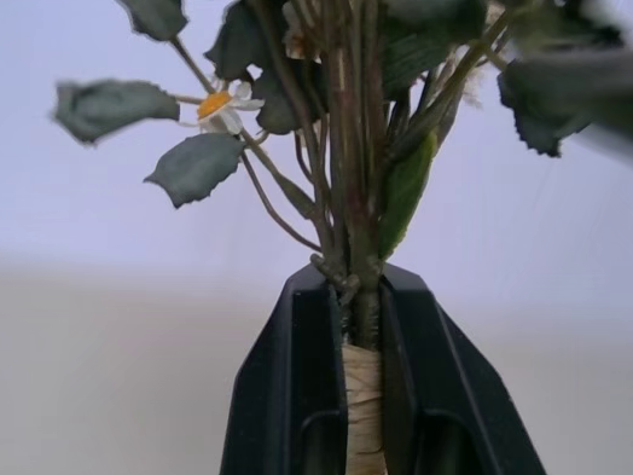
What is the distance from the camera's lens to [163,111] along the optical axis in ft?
0.34

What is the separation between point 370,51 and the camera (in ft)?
0.27

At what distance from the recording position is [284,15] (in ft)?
0.28

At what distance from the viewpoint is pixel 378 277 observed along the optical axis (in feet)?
0.29

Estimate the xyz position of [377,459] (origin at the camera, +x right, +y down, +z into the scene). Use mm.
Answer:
(10, 38, 80)

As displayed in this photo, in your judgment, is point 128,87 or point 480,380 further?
point 128,87

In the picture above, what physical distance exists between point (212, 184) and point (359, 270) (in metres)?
0.04

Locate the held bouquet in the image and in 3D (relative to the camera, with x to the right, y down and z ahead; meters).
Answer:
(349, 133), at (0.006, -0.018, 0.085)

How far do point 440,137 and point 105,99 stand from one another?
67 millimetres

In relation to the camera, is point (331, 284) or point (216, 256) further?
point (216, 256)

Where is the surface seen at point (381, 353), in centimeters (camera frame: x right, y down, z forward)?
(1.1, 2.0, 8.4)

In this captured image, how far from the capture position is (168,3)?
0.09 meters

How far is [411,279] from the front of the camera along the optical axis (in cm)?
8.8

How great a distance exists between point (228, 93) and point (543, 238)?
63.4 centimetres

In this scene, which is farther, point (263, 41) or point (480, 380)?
point (263, 41)

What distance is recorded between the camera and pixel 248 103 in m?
0.10

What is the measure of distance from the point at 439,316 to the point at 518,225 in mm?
605

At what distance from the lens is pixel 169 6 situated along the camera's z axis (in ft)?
0.29
